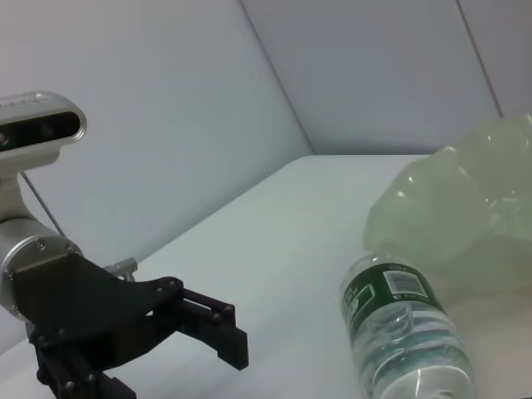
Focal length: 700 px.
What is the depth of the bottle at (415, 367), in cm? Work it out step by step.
Actual size ≈ 5.7 cm
Edges: (369, 396), (461, 340)
Size in the image = √((461 - 369)² + (396 - 340)²) = 108 px
Depth = focal length × actual size / size in the image = 700 × 5.7 / 108 = 36.9 cm
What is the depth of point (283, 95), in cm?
99.0
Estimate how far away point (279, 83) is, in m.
0.984
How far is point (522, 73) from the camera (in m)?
0.587
